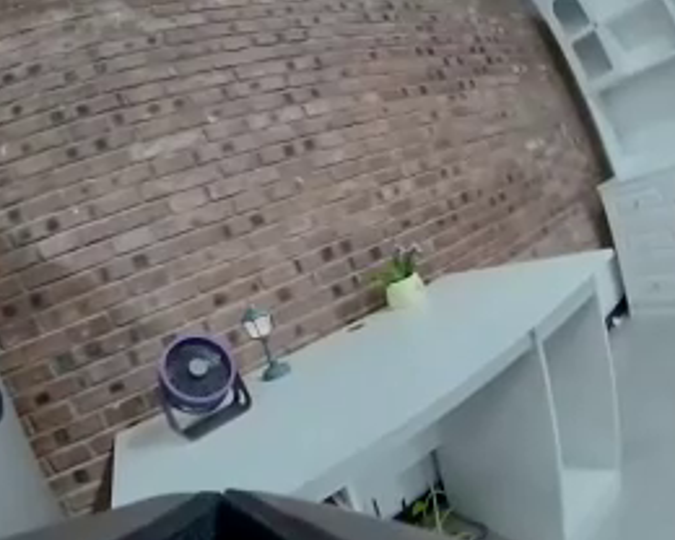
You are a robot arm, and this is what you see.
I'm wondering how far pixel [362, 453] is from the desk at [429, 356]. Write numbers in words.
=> Twenty-nine centimetres
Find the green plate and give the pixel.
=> Not visible
